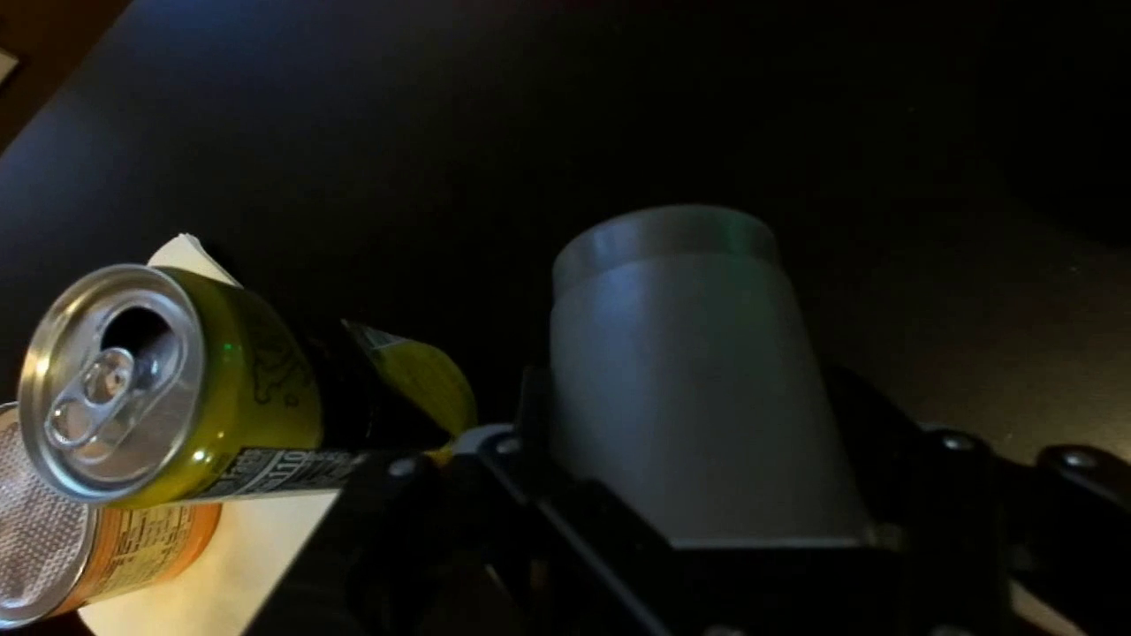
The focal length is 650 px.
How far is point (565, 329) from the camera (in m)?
0.160
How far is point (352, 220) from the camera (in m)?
0.311
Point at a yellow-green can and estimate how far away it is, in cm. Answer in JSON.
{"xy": [201, 398], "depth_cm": 14.3}
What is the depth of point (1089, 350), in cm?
22.0
